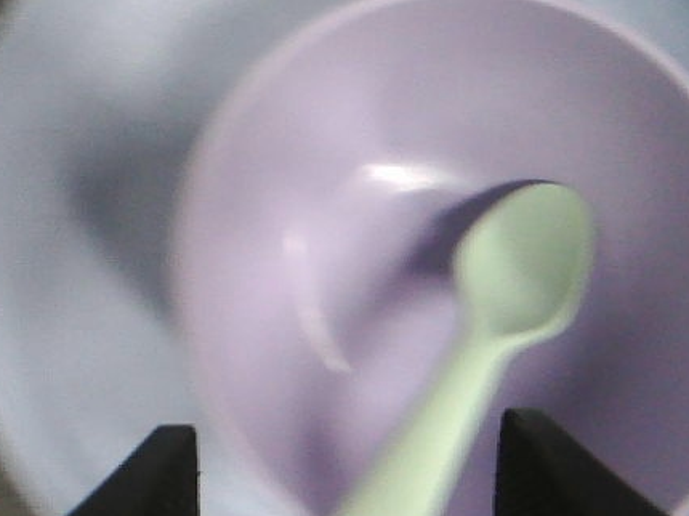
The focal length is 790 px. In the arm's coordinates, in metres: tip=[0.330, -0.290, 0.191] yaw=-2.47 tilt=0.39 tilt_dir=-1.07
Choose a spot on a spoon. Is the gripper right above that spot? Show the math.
Spoon: pixel (524, 257)
Where the gripper would land: (317, 375)
Error right in the picture ≈ 0.058 m
Error up in the picture ≈ 0.034 m
Picture right, in the arm's axes = (cos(yaw), sin(yaw)) = (cos(-2.47), sin(-2.47)) = (-0.783, -0.622)
Picture up, in the arm's axes = (-sin(yaw), cos(yaw)) = (0.622, -0.783)
Move = error right × picture right + error up × picture up = 0.058 × (-0.783, -0.622) + 0.034 × (0.622, -0.783) = (-0.024, -0.063) m
Target = tip + move = (0.330, -0.290) + (-0.024, -0.063) = (0.306, -0.353) m
Length of the move = √((-0.024)² + (-0.063)²) = 0.067 m
Lined up (within 0.02 m)? 0.067 ≥ 0.02, so no
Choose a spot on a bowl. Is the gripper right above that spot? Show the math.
Bowl: pixel (342, 169)
Where the gripper would land: (317, 375)
Error right in the picture ≈ 0.007 m
Error up in the picture ≈ 0.058 m
Picture right, in the arm's axes = (cos(yaw), sin(yaw)) = (cos(-2.47), sin(-2.47)) = (-0.783, -0.622)
Picture up, in the arm's axes = (-sin(yaw), cos(yaw)) = (0.622, -0.783)
Move = error right × picture right + error up × picture up = 0.007 × (-0.783, -0.622) + 0.058 × (0.622, -0.783) = (0.031, -0.050) m
Target = tip + move = (0.330, -0.290) + (0.031, -0.050) = (0.361, -0.340) m
Length of the move = √(0.031² + (-0.050)²) = 0.059 m
Lined up (within 0.02 m)? 0.059 ≥ 0.02, so no
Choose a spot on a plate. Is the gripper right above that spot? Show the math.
Plate: pixel (128, 31)
Where the gripper would land: (317, 375)
Error right in the picture ≈ -0.053 m
Error up in the picture ≈ 0.094 m
Picture right, in the arm's axes = (cos(yaw), sin(yaw)) = (cos(-2.47), sin(-2.47)) = (-0.783, -0.622)
Picture up, in the arm's axes = (-sin(yaw), cos(yaw)) = (0.622, -0.783)
Move = error right × picture right + error up × picture up = -0.053 × (-0.783, -0.622) + 0.094 × (0.622, -0.783) = (0.100, -0.041) m
Target = tip + move = (0.330, -0.290) + (0.100, -0.041) = (0.430, -0.331) m
Length of the move = √(0.100² + (-0.041)²) = 0.108 m
Lined up (within 0.02 m)? 0.108 ≥ 0.02, so no
